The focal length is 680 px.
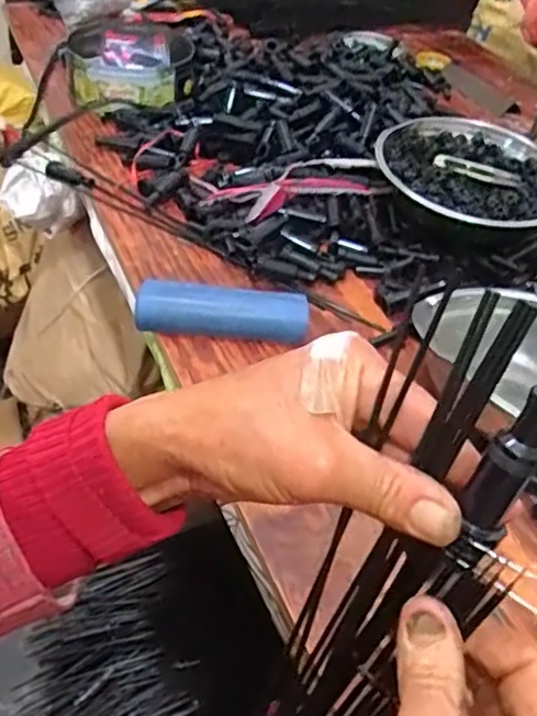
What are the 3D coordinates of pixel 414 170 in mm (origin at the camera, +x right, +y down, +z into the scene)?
(173, -222, 791)

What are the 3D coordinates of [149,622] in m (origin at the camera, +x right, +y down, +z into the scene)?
(-0.180, 0.399, 1.048)

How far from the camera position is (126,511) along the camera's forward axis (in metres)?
0.287

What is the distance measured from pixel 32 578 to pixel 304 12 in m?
1.398

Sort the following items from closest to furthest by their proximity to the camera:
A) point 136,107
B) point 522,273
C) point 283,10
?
point 522,273 → point 136,107 → point 283,10

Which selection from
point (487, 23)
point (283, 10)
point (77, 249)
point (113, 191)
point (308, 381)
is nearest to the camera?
point (308, 381)

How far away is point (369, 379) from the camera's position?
27.3 centimetres

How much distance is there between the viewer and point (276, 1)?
1.386 meters

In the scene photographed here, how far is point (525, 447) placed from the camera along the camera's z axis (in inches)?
9.62

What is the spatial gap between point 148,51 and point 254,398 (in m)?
0.924

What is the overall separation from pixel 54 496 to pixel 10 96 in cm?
225.2

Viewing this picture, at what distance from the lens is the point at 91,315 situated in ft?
3.412

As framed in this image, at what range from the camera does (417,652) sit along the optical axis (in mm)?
260

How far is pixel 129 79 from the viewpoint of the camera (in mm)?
963

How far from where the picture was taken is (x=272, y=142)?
89.0 centimetres

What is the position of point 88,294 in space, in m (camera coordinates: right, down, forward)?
(-0.274, -0.097, 1.030)

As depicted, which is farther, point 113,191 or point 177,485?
point 113,191

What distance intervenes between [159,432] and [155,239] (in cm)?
51.8

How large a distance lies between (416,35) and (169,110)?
2.669 feet

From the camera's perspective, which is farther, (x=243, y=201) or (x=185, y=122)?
(x=185, y=122)

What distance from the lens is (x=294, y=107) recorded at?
0.914m

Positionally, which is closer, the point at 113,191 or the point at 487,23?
the point at 113,191

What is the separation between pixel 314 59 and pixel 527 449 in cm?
89.8
